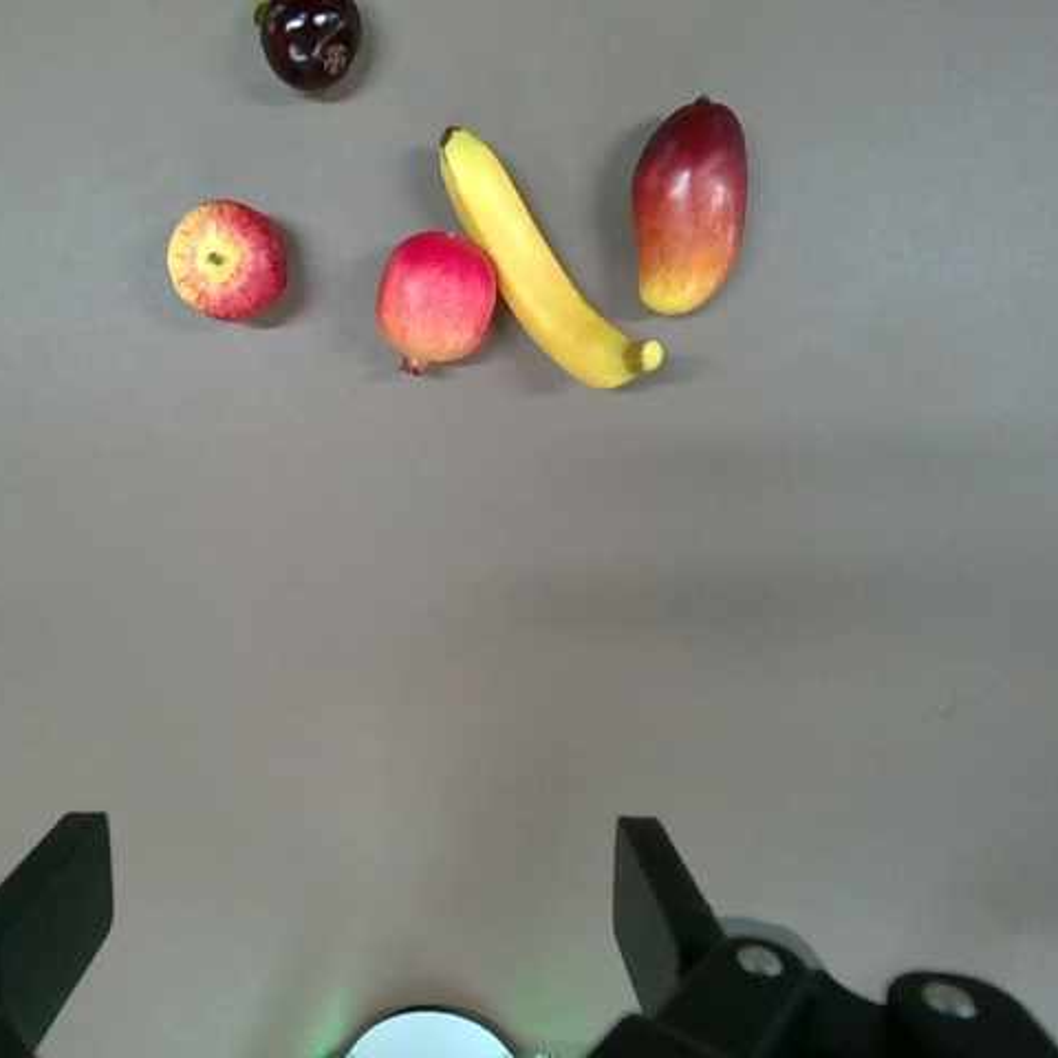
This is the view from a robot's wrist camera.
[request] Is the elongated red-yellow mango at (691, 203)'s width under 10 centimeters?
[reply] yes
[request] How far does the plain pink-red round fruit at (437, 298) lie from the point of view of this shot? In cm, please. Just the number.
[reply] 50.2
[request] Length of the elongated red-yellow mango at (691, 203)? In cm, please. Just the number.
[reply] 11.9
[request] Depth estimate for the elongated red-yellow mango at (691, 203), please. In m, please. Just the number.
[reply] 0.497
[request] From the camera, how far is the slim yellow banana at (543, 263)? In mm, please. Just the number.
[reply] 528
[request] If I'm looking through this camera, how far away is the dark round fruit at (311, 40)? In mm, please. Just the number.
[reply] 496
